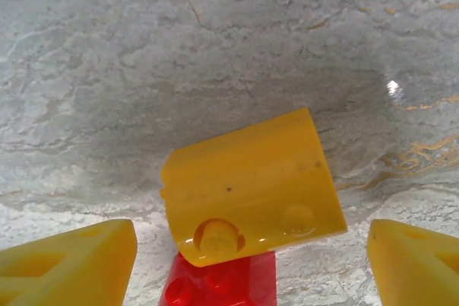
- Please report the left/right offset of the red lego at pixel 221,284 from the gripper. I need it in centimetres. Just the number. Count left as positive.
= +0.9
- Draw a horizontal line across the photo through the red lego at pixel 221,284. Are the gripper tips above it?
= Yes
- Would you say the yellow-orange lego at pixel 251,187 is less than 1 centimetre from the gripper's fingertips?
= No
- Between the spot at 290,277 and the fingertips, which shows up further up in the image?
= The fingertips
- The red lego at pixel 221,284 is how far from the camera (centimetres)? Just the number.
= 8.8
